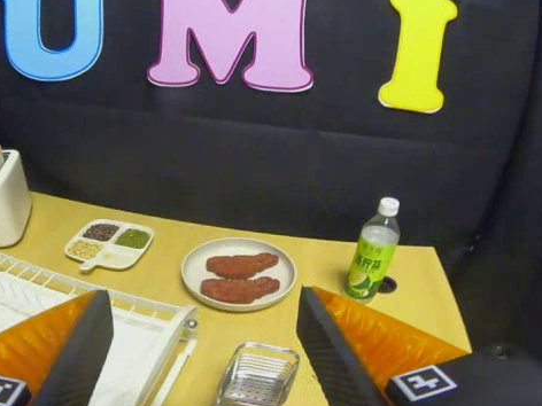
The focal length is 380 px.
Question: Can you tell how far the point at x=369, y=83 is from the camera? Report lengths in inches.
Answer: 28

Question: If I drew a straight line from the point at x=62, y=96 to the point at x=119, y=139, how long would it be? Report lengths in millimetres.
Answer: 181

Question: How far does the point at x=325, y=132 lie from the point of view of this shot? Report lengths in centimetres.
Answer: 75

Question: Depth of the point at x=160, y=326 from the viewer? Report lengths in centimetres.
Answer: 49

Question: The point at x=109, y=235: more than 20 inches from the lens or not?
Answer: yes

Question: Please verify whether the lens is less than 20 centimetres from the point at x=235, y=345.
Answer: no

